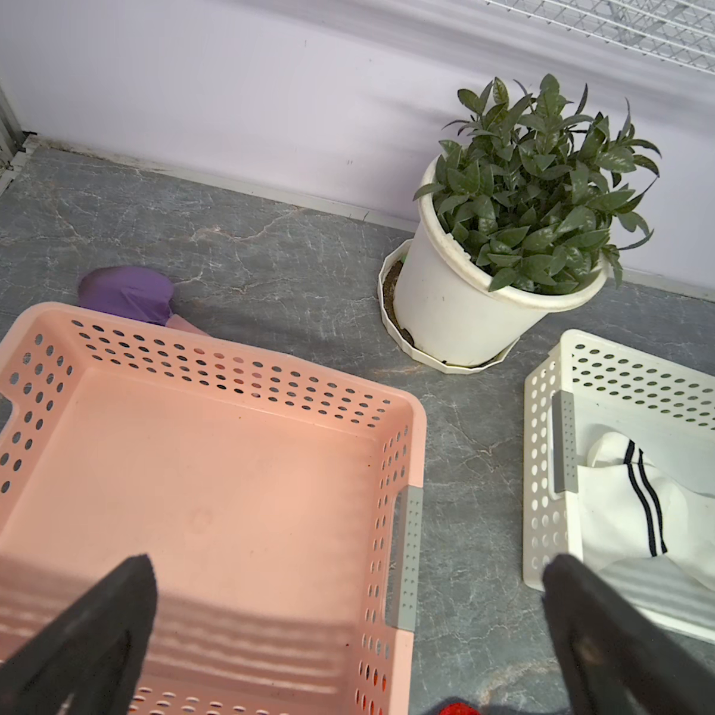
Counting everything to the gripper's left as seen by the camera, is the potted plant one of the things counted? -> no
Which side edge of the frame is the potted plant closest to: left or right? -> right
